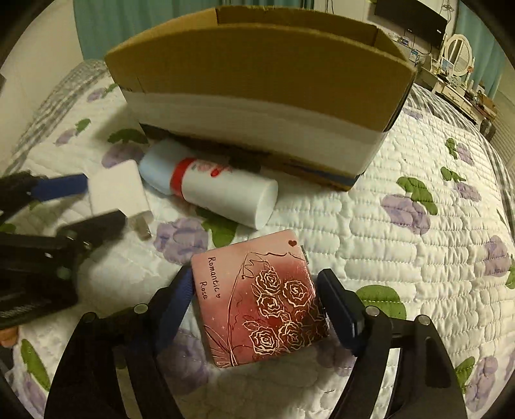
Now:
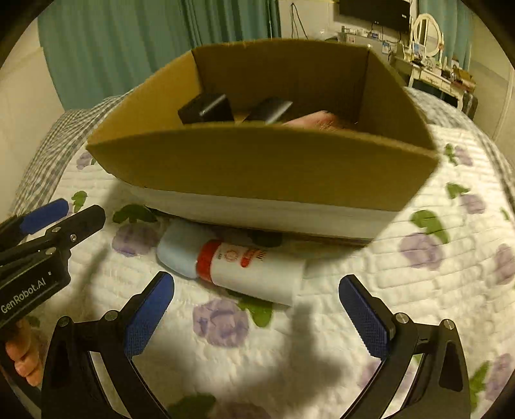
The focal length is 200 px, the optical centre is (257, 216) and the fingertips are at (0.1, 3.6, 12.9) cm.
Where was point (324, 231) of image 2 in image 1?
[302, 153]
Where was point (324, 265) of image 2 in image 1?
[298, 198]
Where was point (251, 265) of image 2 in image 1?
[220, 175]
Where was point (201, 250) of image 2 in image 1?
[178, 163]
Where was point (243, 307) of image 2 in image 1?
[206, 228]
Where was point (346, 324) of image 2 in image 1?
[312, 266]
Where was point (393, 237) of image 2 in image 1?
[376, 191]
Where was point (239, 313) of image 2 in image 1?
[201, 233]
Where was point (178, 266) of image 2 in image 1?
[155, 181]
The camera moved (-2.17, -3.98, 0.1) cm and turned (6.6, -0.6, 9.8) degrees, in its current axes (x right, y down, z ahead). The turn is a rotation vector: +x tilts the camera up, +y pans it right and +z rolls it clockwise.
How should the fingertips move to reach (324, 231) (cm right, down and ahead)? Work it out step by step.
Same point in image 1: (302, 153)
Lens distortion: small
With the camera's turn undone = (302, 153) rotated by (-6.6, 0.6, -9.8) degrees = (294, 171)
Shift in y = 171 - 231 = -60 px
Pixels from centre = 171 - 216 = -45 px
Depth = (focal length × move down - pixels from centre × move ahead) / shift = (200 × (-3.98) - (-45) × 0.1) / (-60) = (-796 - (-4.5)) / (-60) = -791.5 / (-60) = 13.2 cm
Right of the camera ≈ 4.6 cm
Down from the camera ≈ 1.1 cm
From the fingertips = (right, down, depth) - fingertips = (4.6, 1.1, 13.2) - (0.1, 3.6, 12.9) = (4.5, -2.5, 0.3) cm
Is that point where the fingertips would close? no
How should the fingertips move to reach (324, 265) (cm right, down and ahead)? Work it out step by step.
Same point in image 1: (298, 198)
Lens distortion: small
With the camera's turn undone = (298, 198) rotated by (-6.6, 0.6, -9.8) degrees = (298, 214)
Shift in y = 214 - 265 = -51 px
Pixels from centre = 214 - 216 = -2 px
Depth = (focal length × move down - pixels from centre × move ahead) / shift = (200 × (-3.98) - (-2) × 0.1) / (-51) = (-796 - (-0.2)) / (-51) = -795.8 / (-51) = 15.6 cm
Right of the camera ≈ 5.5 cm
Down from the camera ≈ 4.0 cm
From the fingertips = (right, down, depth) - fingertips = (5.5, 4.0, 15.6) - (0.1, 3.6, 12.9) = (5.4, 0.4, 2.7) cm
Is that point where the fingertips would close? no
